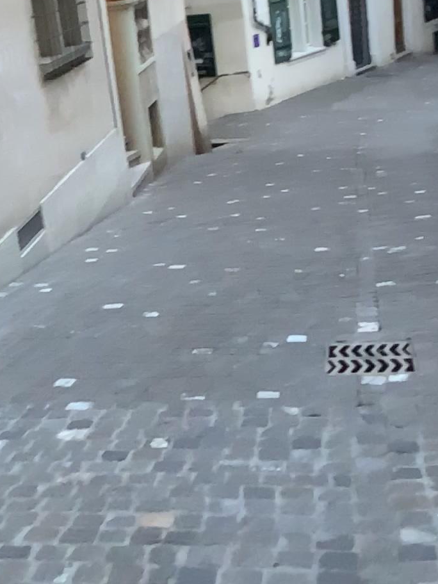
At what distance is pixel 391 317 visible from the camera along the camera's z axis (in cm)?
503

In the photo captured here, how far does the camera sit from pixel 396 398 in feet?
13.1

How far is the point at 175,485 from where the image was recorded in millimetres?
3320

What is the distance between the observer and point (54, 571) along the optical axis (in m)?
2.79

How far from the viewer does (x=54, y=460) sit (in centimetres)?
358
